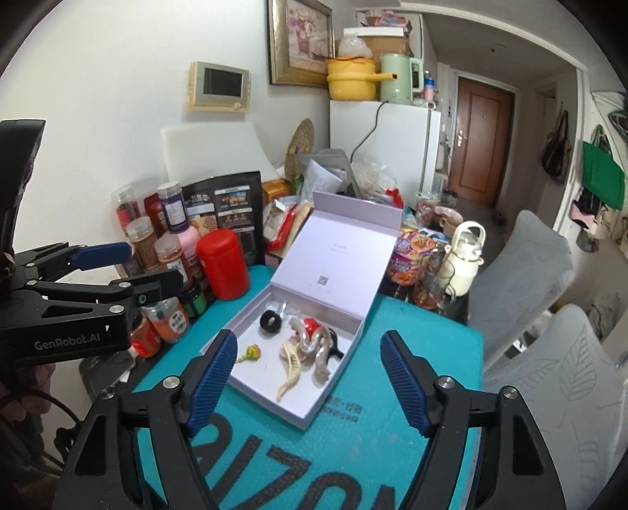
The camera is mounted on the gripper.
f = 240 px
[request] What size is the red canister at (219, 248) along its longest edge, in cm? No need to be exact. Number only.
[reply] 17
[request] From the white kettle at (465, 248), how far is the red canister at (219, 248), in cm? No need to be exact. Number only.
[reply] 56
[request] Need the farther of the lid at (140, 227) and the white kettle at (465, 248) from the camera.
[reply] white kettle
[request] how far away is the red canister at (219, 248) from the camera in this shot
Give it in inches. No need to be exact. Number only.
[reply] 19
